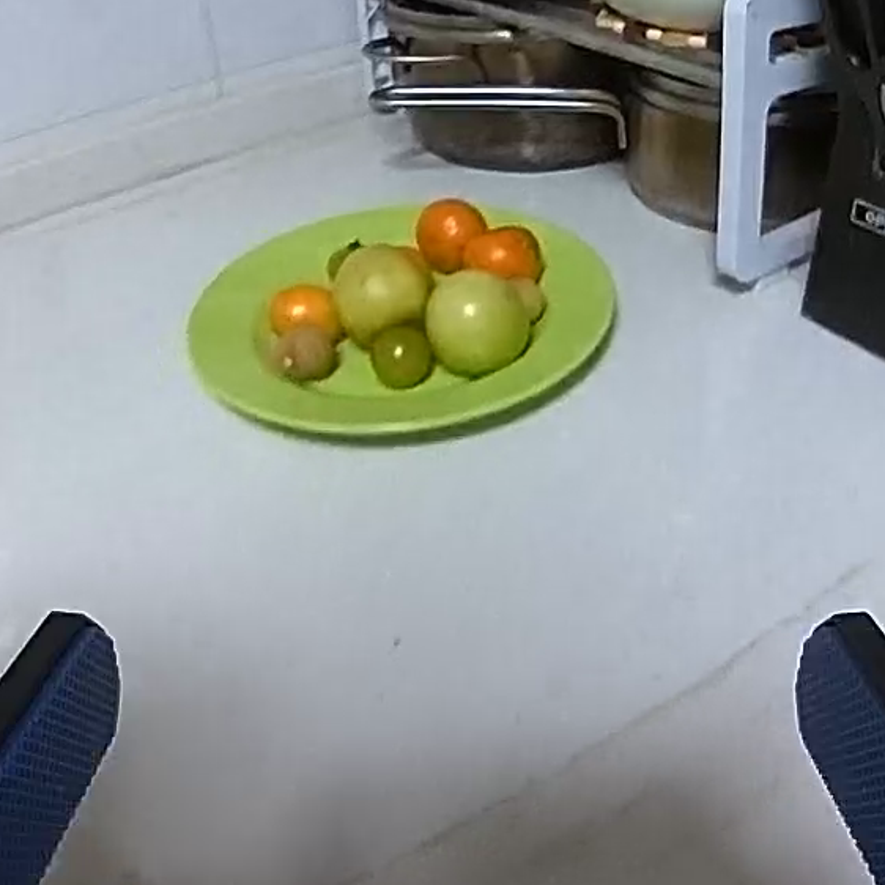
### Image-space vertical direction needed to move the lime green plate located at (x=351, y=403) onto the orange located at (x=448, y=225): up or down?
Up.

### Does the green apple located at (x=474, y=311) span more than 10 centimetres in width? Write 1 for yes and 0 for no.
0

